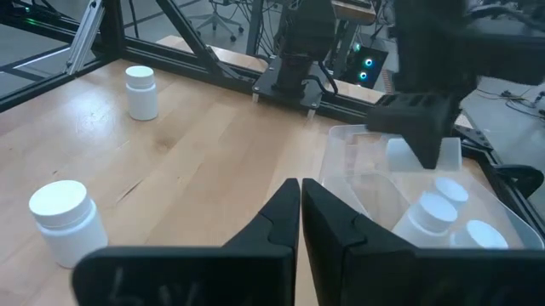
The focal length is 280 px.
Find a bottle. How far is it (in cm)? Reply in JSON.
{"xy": [139, 73], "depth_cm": 37.8}
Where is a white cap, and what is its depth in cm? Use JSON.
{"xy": [60, 204], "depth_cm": 20.4}
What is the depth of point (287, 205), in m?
0.08
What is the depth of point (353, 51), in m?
2.15
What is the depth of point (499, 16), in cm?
22.9
